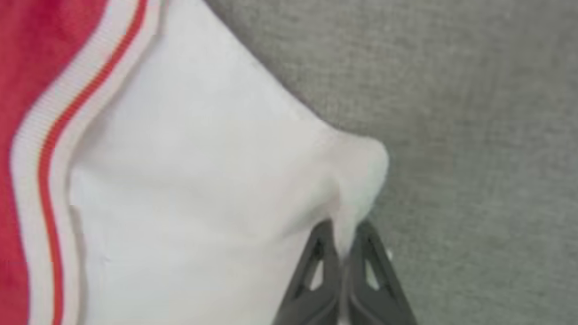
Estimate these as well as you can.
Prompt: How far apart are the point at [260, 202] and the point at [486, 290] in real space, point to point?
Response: 7 cm

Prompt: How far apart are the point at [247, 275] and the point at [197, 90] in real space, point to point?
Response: 6 cm

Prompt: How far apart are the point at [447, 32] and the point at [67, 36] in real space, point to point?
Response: 11 cm

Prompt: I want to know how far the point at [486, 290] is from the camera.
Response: 12 cm

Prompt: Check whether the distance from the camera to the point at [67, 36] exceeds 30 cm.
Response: no

